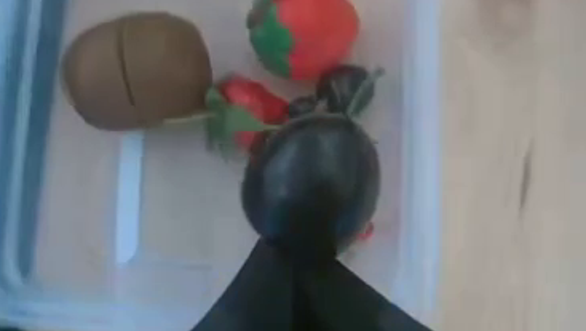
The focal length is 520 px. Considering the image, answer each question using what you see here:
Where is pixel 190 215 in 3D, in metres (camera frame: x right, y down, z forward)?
(-0.050, 0.024, 0.246)

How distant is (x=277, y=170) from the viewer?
0.321ft

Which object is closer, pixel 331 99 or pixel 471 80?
pixel 331 99

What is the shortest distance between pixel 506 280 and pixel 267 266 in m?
0.173

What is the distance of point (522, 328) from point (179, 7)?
222 mm

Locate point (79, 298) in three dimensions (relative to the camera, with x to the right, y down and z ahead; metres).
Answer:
(-0.105, 0.065, 0.241)

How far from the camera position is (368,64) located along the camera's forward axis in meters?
0.256

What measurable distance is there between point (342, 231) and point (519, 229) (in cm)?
16.3

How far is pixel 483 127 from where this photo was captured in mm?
246

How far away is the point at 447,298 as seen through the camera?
0.230 meters

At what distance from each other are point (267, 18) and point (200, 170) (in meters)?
0.080

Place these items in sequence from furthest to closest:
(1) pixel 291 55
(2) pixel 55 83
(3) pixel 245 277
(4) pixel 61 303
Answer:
(2) pixel 55 83
(4) pixel 61 303
(1) pixel 291 55
(3) pixel 245 277

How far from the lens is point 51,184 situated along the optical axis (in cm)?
25.5

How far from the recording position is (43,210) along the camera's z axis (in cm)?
25.2

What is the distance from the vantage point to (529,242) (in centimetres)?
23.3

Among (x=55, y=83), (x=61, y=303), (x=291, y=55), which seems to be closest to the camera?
(x=291, y=55)

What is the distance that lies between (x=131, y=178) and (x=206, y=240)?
0.050 m

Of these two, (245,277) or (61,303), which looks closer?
(245,277)

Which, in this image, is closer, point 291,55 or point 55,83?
point 291,55

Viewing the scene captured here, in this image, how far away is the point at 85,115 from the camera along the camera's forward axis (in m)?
0.220

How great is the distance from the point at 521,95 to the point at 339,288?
19.8cm

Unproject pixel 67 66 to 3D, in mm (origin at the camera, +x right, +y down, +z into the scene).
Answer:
(-97, -43, 215)

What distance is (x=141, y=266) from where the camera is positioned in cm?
24.3
